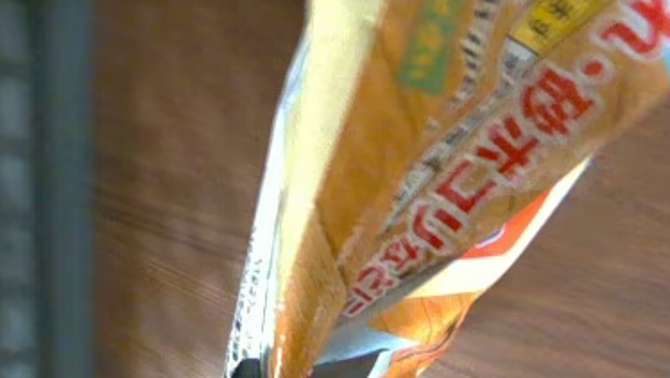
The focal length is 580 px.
The camera depth at pixel (629, 163) is 16.6 cm.
Looking through the camera, pixel (597, 162) is about 17.1 cm away.
The distance separating pixel (212, 189) and pixel (572, 364) is roughly 15.8 cm.
Between pixel (572, 364) and pixel (124, 58), the one closer to the camera is pixel (572, 364).
Relative to the camera, pixel (212, 189) sits at a depth of 26.1 cm.
Between pixel (282, 51) and pixel (52, 104), the one lying at greater depth is pixel (52, 104).
